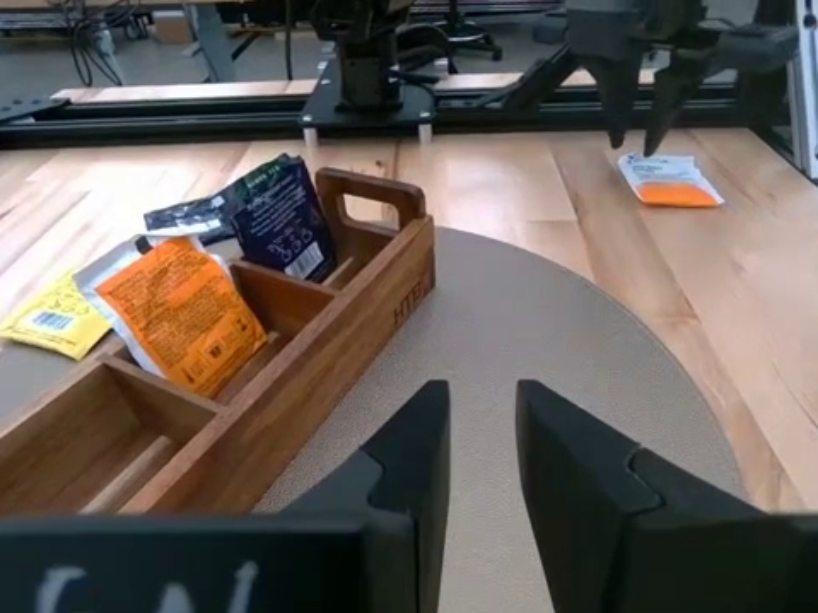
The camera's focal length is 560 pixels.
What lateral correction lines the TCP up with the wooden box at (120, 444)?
14.6 centimeters to the left
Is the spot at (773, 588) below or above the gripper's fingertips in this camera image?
Below
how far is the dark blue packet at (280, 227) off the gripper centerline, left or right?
9.3 centimeters to the left
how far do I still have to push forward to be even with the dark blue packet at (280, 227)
19.5 centimeters
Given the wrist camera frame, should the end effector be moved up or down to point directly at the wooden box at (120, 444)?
Down
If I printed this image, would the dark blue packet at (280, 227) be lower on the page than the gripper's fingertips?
No
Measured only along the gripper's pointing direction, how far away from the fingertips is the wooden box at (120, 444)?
10.6 centimeters
